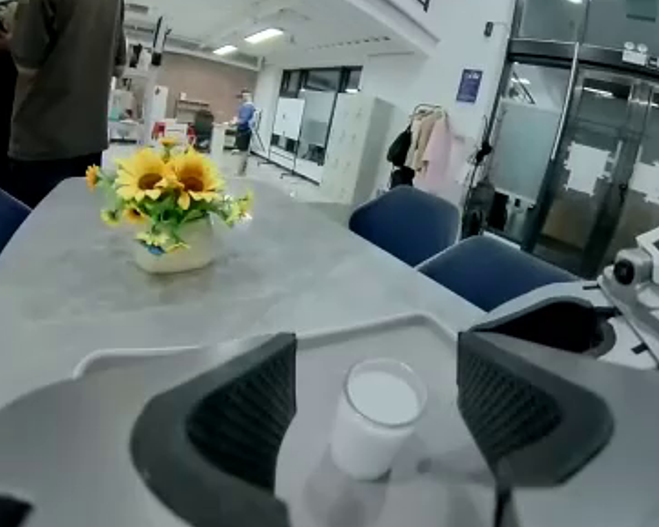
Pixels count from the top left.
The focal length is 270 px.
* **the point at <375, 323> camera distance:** 0.343 metres
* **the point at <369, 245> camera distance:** 0.621 metres
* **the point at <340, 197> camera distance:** 4.264 metres
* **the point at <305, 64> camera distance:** 4.805 metres
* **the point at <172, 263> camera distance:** 0.389 metres
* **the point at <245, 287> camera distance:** 0.415 metres
